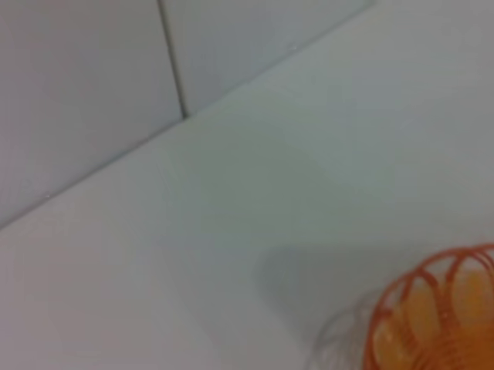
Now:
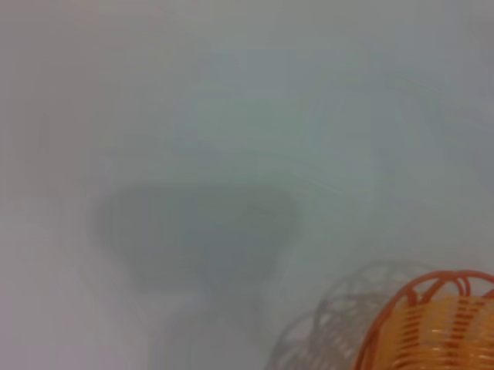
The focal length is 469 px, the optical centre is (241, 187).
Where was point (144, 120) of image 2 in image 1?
[343, 192]
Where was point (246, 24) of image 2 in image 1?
[408, 87]
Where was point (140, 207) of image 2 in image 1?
[362, 269]
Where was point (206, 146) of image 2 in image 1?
[403, 205]
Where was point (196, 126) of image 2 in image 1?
[389, 189]
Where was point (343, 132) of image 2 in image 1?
out of view
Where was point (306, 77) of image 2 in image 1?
[480, 121]
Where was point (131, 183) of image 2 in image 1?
[348, 248]
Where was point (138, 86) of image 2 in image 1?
[330, 164]
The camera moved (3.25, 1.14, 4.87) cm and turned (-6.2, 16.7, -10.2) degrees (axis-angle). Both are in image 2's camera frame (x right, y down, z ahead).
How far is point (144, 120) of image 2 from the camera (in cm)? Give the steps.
In image 1: (343, 192)
Lens distortion: small
Without the rotation = (343, 192) rotated by (6.2, -16.7, 10.2) degrees = (207, 147)
Parallax in x = 207 - 144 = 63 px
Pixels from centre = 207 - 241 = -34 px
Depth = (focal length * move right - pixels from centre * move ahead) / parallax = (469 * 3.25 - (-34) * 4.87) / 63 = (1524.25 - (-165.58)) / 63 = 1689.83 / 63 = 26.8 cm
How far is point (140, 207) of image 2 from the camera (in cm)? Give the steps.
In image 1: (362, 269)
Lens distortion: small
Without the rotation = (362, 269) rotated by (6.2, -16.7, 10.2) degrees = (211, 223)
Parallax in x = 211 - 140 = 71 px
Pixels from centre = 211 - 241 = -30 px
Depth = (focal length * move right - pixels from centre * move ahead) / parallax = (469 * 3.25 - (-30) * 4.87) / 71 = (1524.25 - (-146.1)) / 71 = 1670.35 / 71 = 23.5 cm
